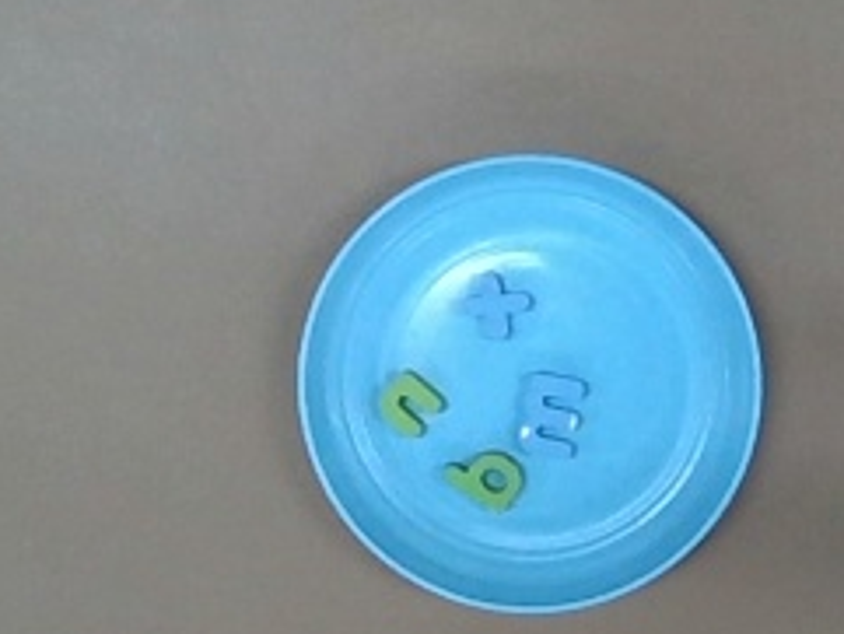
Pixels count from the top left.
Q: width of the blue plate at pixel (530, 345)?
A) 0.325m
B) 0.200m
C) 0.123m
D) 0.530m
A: B
